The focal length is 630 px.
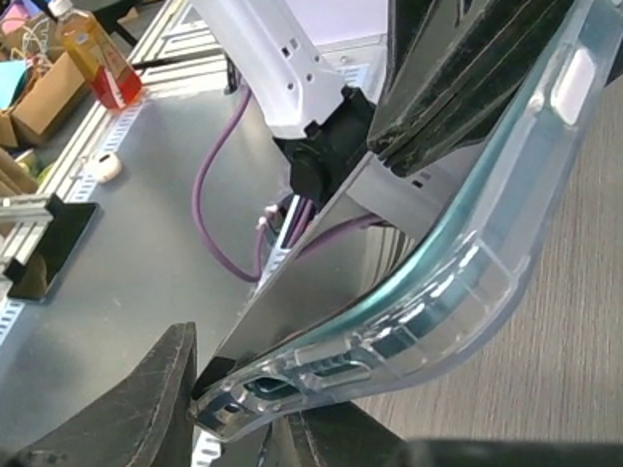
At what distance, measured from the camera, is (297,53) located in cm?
50.4

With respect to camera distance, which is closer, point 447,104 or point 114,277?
point 447,104

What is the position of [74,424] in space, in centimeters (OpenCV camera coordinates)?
(-3.3, 2.7, 8.3)

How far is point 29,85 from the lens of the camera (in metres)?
2.74

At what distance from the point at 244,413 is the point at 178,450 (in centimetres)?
3.8

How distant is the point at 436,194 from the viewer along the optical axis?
164 millimetres

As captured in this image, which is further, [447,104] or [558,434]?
[558,434]

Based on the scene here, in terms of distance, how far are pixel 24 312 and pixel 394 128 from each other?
718 mm

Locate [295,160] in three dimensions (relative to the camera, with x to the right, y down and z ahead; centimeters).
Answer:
(-1.5, -6.4, 55.8)

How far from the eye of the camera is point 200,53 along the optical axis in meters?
1.02

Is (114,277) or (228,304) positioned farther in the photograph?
(114,277)

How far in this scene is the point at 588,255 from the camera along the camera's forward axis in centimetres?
54.1

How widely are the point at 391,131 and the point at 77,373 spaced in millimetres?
591

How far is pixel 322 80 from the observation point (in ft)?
1.72

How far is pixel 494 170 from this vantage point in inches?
4.37

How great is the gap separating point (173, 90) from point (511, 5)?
0.87m

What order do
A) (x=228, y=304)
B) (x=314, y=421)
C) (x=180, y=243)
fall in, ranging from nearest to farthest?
(x=314, y=421)
(x=228, y=304)
(x=180, y=243)

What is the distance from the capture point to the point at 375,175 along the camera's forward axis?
0.536 ft

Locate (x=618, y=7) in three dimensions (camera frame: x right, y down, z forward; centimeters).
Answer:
(6.2, -4.6, 13.7)

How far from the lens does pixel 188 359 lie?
0.12 metres

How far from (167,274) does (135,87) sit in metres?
0.42

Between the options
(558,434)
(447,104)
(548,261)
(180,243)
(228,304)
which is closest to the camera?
(447,104)

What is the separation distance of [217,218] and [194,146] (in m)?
0.16
